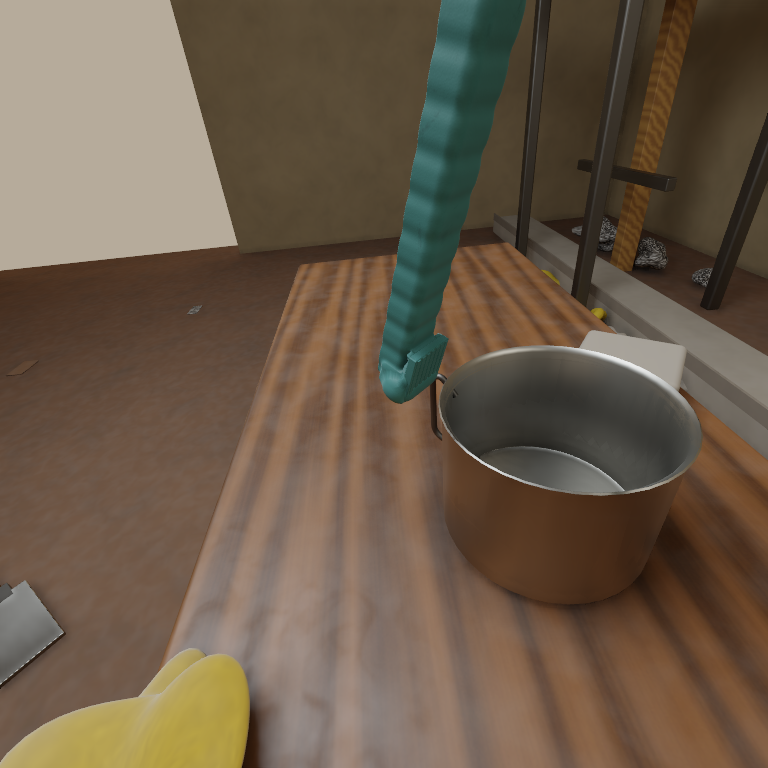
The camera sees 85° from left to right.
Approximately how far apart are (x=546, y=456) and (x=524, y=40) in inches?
141.97

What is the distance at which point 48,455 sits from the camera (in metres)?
1.501

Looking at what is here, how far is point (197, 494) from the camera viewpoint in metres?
1.276

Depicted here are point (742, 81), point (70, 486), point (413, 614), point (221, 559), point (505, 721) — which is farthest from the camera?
point (742, 81)

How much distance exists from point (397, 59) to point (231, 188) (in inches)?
61.03

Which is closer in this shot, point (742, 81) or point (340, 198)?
point (742, 81)

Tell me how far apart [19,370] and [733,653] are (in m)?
2.746

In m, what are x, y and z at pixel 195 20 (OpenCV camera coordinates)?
(-1.251, -2.412, 2.759)

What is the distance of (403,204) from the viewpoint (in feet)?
11.365

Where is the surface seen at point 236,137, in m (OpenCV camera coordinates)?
(-1.111, -1.857, 3.133)

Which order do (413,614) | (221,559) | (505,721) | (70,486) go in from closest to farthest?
(505,721)
(413,614)
(221,559)
(70,486)

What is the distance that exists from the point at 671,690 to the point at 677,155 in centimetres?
347.6

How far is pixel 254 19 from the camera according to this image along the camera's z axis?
9.104ft

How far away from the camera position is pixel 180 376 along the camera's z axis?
1.897m

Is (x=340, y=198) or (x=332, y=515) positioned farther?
(x=340, y=198)

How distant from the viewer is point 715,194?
248.2 centimetres

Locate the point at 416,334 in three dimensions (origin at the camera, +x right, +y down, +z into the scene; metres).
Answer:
(0.021, -0.032, 0.265)

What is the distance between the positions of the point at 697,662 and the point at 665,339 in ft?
5.005

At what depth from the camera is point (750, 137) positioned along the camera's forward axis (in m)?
2.223

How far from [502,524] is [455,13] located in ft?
0.931

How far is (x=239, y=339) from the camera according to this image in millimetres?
2168

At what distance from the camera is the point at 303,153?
3.217 meters
